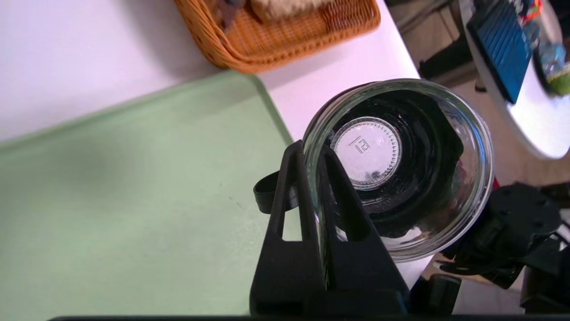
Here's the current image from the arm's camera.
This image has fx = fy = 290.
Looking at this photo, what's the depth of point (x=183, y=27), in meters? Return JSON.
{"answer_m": 0.353}
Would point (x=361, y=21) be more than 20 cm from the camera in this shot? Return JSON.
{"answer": true}
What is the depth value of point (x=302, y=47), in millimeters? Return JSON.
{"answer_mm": 335}
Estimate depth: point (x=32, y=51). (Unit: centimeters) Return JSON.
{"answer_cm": 26.7}
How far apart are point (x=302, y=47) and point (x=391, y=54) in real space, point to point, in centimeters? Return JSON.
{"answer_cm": 33.3}
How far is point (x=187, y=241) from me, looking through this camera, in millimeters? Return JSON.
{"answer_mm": 308}
